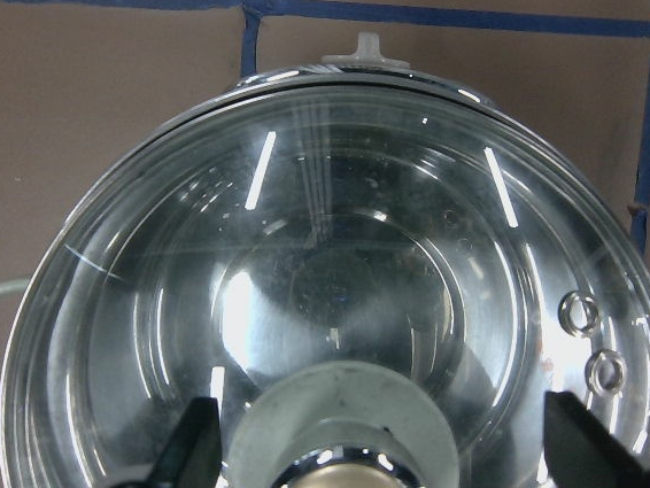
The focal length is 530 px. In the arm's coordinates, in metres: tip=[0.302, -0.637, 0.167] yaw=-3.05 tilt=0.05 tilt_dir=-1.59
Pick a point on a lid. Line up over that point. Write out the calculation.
Lid: at (279, 275)
Where the gripper would land: (379, 408)
Gap right in the image ≈ -0.040 m
Gap up in the image ≈ 0.027 m
Image right, in the arm's axes = (cos(yaw), sin(yaw)) = (cos(-3.05), sin(-3.05)) = (-0.996, -0.091)
Image up, in the arm's axes = (-sin(yaw), cos(yaw)) = (0.091, -0.996)
Move = gap right × image right + gap up × image up = -0.040 × (-0.996, -0.091) + 0.027 × (0.091, -0.996) = (0.042, -0.023) m
Goal = tip + move = (0.302, -0.637) + (0.042, -0.023) = (0.344, -0.660) m
Length of the move = √(0.042² + (-0.023)²) = 0.048 m
Lined up before moving (within 0.02 m)? 0.048 ≥ 0.02, so no
